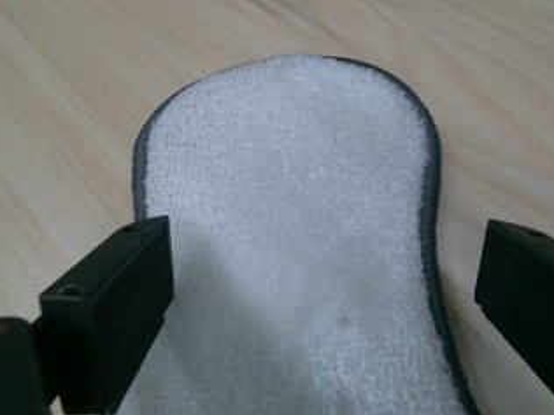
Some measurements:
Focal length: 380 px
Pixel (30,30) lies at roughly 17.7 cm from the camera.
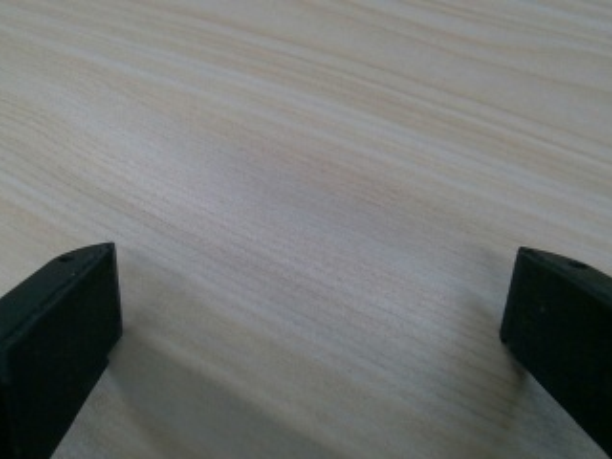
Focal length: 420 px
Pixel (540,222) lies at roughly 11.8 cm from the camera.
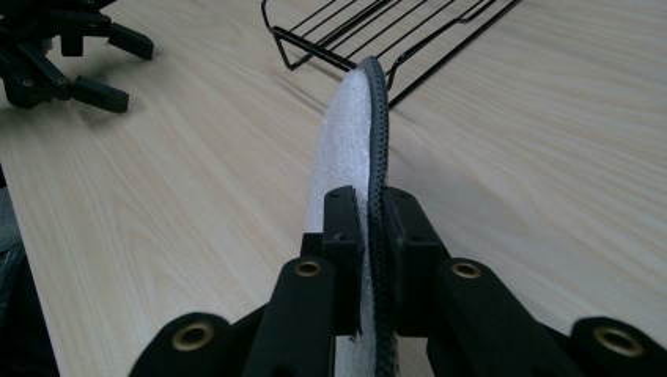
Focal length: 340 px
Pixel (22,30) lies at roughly 29.0 cm from the camera.
